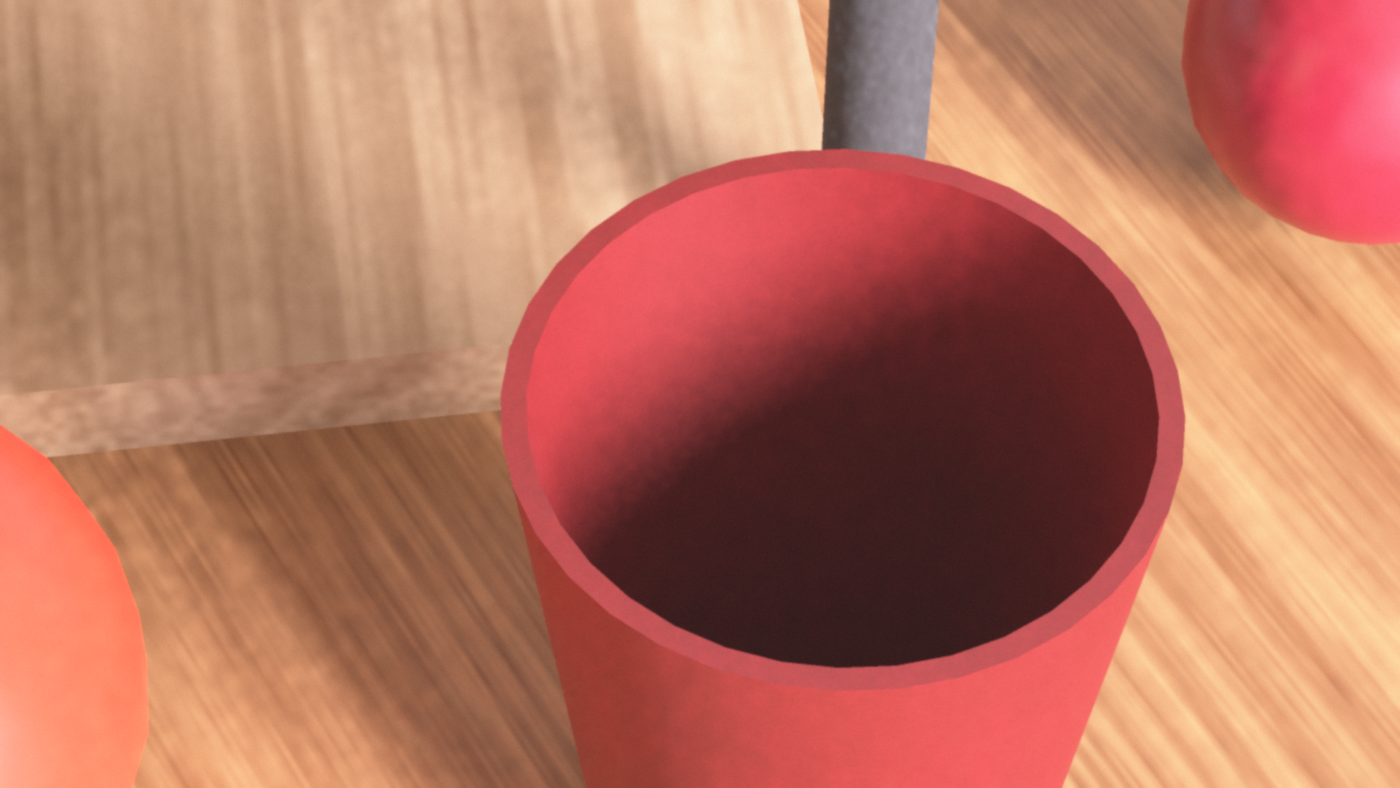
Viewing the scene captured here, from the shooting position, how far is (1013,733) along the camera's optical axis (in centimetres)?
46.0

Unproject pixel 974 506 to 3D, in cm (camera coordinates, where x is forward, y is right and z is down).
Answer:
(51.7, 3.5, 1.4)

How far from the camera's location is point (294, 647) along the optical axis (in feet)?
1.84

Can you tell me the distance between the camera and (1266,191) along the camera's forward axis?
587mm

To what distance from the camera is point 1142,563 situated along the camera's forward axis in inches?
17.80

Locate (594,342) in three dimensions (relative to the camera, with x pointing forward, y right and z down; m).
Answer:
(0.484, -0.013, -0.006)

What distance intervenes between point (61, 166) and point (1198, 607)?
0.18 metres

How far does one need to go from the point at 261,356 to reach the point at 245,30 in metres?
0.06

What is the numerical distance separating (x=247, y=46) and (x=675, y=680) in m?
0.20

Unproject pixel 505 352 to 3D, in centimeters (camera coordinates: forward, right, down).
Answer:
(57.8, -2.8, -0.6)

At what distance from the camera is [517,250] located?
58.7cm

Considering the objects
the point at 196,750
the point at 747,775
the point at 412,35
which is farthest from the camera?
the point at 412,35

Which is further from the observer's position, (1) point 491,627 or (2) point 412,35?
(2) point 412,35

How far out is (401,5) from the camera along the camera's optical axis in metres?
0.62

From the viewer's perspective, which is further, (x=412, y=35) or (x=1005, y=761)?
(x=412, y=35)

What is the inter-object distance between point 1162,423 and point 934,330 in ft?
0.15

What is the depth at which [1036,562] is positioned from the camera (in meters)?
0.51

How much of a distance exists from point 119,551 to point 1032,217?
15.8cm

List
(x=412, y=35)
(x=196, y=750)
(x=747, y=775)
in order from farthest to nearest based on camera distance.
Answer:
(x=412, y=35) > (x=196, y=750) > (x=747, y=775)

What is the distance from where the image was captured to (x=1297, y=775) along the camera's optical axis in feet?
1.81

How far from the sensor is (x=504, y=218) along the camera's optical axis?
591 mm

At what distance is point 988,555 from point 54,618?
0.12 metres
